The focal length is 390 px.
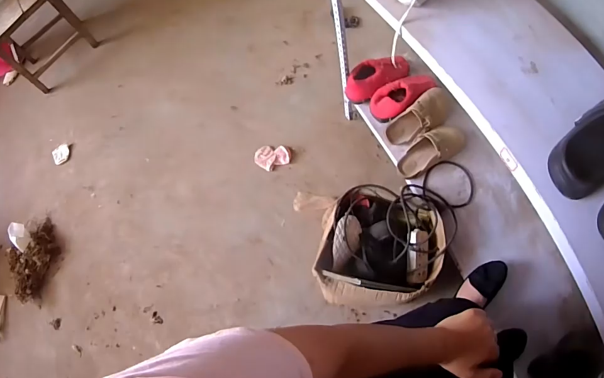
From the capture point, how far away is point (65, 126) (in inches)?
63.21

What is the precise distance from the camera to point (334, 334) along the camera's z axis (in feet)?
1.148

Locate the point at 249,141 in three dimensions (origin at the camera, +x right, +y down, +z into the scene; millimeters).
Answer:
(-194, -173, 1413)

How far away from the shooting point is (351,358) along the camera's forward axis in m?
0.361

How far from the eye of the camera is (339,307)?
1.130 meters

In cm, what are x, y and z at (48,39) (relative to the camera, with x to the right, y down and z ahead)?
(-164.6, -97.7, 202.4)

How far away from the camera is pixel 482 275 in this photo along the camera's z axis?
2.960 feet

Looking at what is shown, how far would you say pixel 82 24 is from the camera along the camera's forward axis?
5.845ft

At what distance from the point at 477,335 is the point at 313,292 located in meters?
0.735

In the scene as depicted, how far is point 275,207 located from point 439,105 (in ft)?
2.046

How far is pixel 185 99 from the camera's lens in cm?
155.4

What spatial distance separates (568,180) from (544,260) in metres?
0.540

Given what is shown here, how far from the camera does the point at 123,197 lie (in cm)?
139.4

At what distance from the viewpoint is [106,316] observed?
3.976ft

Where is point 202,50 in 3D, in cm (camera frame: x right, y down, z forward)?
(-44.5, -63.6, 166.1)
